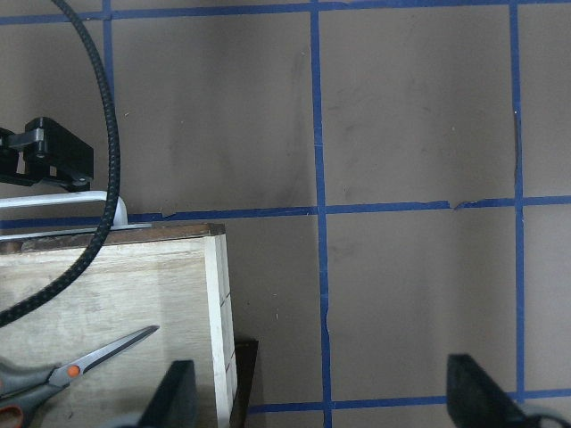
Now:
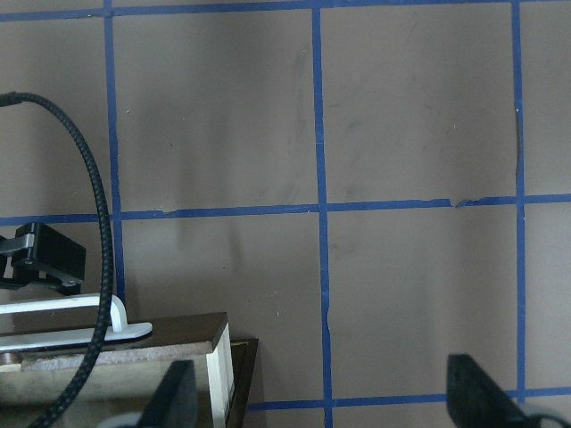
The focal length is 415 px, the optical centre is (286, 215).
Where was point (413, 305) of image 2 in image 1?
[412, 307]
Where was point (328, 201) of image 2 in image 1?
[327, 203]
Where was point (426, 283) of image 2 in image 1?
[425, 285]
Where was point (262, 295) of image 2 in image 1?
[261, 297]
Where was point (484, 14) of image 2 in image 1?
[482, 16]
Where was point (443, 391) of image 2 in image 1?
[443, 393]
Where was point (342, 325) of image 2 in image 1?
[341, 328]
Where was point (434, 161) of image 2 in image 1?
[433, 163]
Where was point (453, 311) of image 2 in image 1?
[452, 313]
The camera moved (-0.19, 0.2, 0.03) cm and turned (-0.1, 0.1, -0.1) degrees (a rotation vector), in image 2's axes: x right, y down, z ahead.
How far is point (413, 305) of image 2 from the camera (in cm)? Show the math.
In image 1: (412, 307)
Lens distortion: small
With the camera's turn undone = (412, 307) rotated by (0.1, -0.1, 0.1) degrees = (411, 306)
Shift in x = 411 - 413 = -2 px, too small to triangulate
Depth by eye ≈ 50.3 cm
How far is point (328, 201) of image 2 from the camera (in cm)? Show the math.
In image 1: (327, 203)
Lens distortion: small
With the camera's turn undone = (327, 203) rotated by (0.1, -0.1, 0.1) degrees = (326, 202)
Shift in x = 326 - 328 = -2 px, too small to triangulate
Depth by eye ≈ 49.5 cm
